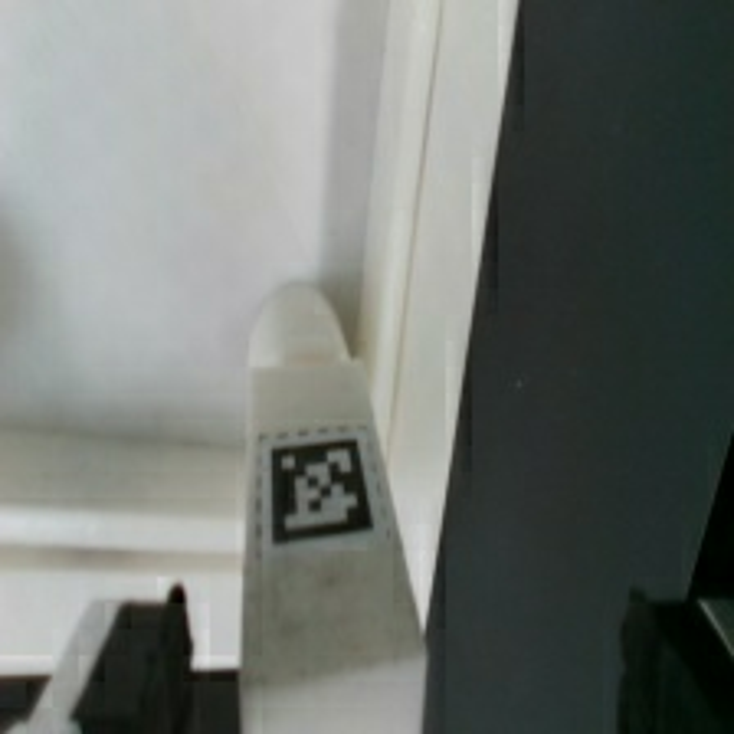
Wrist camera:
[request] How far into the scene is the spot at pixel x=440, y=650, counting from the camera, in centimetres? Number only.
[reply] 22.5
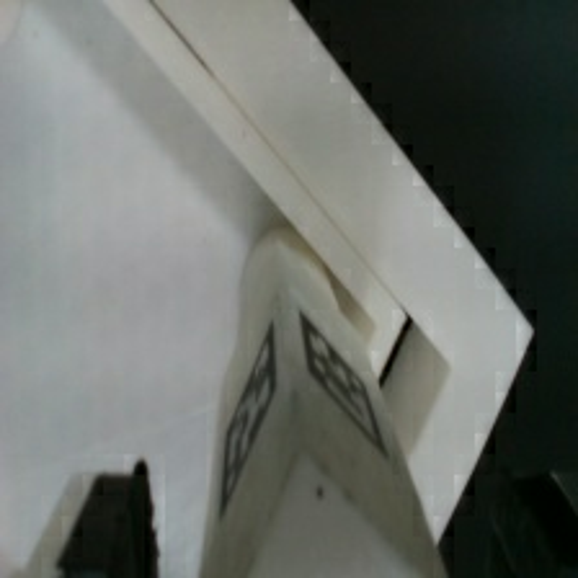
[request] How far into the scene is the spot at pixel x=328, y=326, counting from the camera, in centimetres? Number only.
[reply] 10.7
